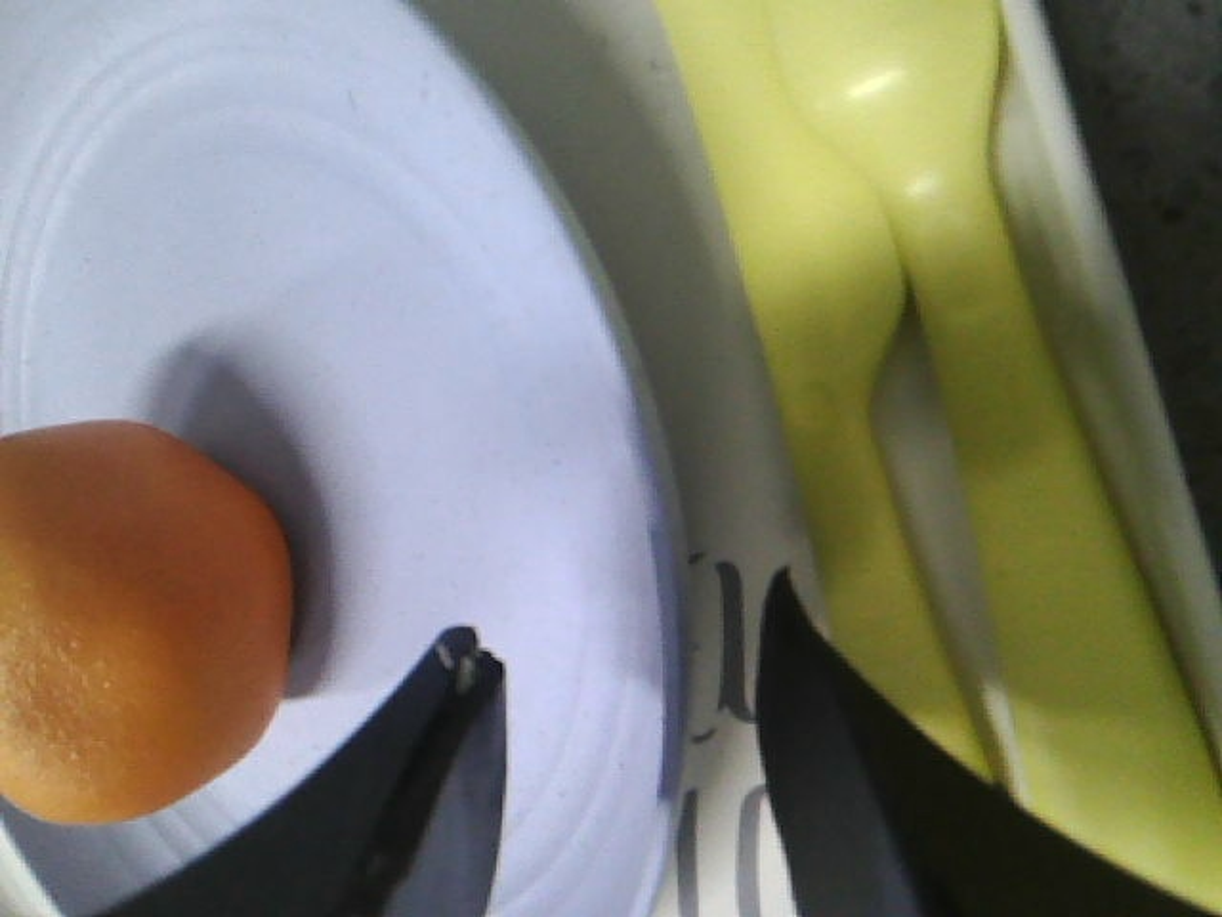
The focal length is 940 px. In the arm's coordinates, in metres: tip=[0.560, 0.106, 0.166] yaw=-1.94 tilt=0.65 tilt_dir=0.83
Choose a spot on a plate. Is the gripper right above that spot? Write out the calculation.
Plate: at (438, 383)
Going straight down, the gripper lands at: (757, 615)
Gap right in the image ≈ -0.061 m
Gap up in the image ≈ 0.034 m
Image right, in the arm's axes = (cos(yaw), sin(yaw)) = (cos(-1.94), sin(-1.94)) = (-0.361, -0.933)
Image up, in the arm's axes = (-sin(yaw), cos(yaw)) = (0.933, -0.361)
Move = gap right × image right + gap up × image up = -0.061 × (-0.361, -0.933) + 0.034 × (0.933, -0.361) = (0.054, 0.045) m
New position = tip + move = (0.560, 0.106) + (0.054, 0.045) = (0.614, 0.151) m
Length of the move = √(0.054² + 0.045²) = 0.070 m
Lined up (within 0.02 m)? 0.070 ≥ 0.02, so no
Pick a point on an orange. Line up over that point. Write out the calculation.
Orange: at (126, 621)
Going straight down, the gripper lands at: (757, 615)
Gap right in the image ≈ -0.089 m
Gap up in the image ≈ -0.001 m
Image right, in the arm's axes = (cos(yaw), sin(yaw)) = (cos(-1.94), sin(-1.94)) = (-0.361, -0.933)
Image up, in the arm's axes = (-sin(yaw), cos(yaw)) = (0.933, -0.361)
Move = gap right × image right + gap up × image up = -0.089 × (-0.361, -0.933) + (-0.001) × (0.933, -0.361) = (0.031, 0.083) m
New position = tip + move = (0.560, 0.106) + (0.031, 0.083) = (0.591, 0.189) m
Length of the move = √(0.031² + 0.083²) = 0.089 m
Lined up already (within 0.02 m)? 0.089 ≥ 0.02, so no
